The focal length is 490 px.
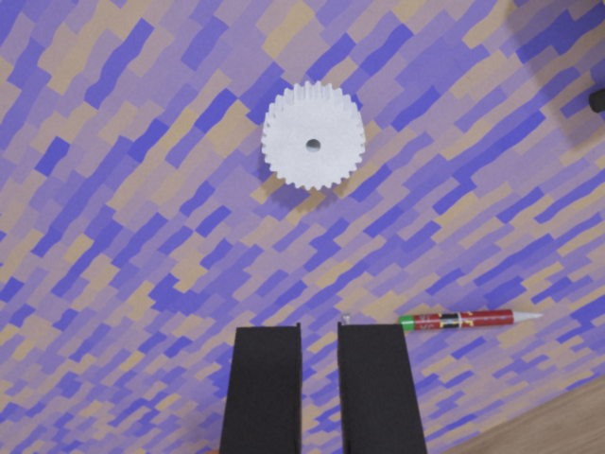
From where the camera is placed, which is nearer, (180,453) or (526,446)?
(180,453)

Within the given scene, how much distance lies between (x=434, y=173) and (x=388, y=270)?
0.249ft

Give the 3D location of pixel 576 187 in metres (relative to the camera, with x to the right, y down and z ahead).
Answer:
(0.160, -0.023, 0.287)

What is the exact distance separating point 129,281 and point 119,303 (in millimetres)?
24

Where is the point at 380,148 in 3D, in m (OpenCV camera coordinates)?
(0.043, -0.043, 0.273)

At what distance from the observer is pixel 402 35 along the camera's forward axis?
0.237 metres

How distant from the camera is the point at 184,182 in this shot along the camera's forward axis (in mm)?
286

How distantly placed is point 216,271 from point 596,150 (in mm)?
238

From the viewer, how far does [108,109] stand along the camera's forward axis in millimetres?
260

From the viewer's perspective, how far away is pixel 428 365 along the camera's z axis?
1.261ft

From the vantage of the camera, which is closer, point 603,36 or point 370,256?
point 603,36

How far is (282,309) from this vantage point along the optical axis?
34.8 centimetres

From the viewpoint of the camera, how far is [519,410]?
419mm

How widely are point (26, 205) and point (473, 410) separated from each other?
37.6 centimetres

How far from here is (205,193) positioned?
0.954 ft

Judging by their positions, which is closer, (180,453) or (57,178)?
(57,178)

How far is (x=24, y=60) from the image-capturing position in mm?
245

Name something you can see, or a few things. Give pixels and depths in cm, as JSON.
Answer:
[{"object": "gear", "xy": [308, 122], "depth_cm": 24.2}, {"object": "bolt", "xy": [347, 317], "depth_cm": 34.5}, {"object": "pen", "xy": [464, 320], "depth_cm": 34.0}]
